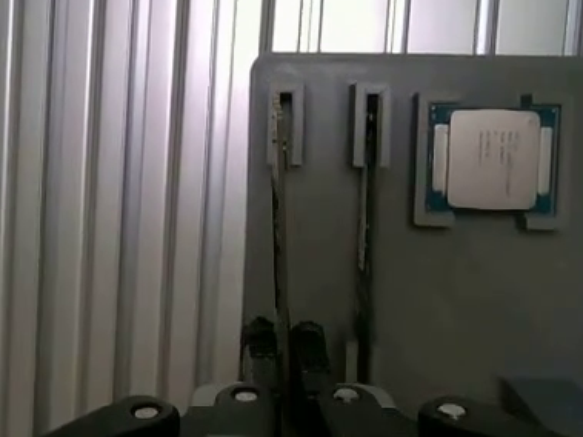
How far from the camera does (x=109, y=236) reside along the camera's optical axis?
28.4cm

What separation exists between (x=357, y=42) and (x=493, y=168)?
8.1 centimetres

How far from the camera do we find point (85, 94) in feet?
0.903

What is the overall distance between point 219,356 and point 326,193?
0.093 m

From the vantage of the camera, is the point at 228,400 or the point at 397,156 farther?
the point at 397,156

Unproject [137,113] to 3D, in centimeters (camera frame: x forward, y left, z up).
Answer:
(27.8, 7.3, 5.0)

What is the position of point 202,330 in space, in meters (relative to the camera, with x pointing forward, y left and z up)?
(0.291, 0.043, -0.053)

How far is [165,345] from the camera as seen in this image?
0.291 metres

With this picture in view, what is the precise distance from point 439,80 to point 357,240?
80mm

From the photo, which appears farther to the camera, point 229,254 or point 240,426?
point 229,254

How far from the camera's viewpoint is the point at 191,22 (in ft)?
0.896

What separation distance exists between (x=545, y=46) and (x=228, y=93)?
14.4 cm

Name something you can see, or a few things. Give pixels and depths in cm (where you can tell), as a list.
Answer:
- ram (277,222)
- matte grey holder plate (465,297): 28.4 cm
- square metal-capped CPU (491,156): 26.4 cm

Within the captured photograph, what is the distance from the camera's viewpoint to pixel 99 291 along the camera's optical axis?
0.940 feet

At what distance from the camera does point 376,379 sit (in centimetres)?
26.7

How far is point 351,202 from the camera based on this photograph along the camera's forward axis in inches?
10.96

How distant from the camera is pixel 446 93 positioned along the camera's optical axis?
0.268 meters
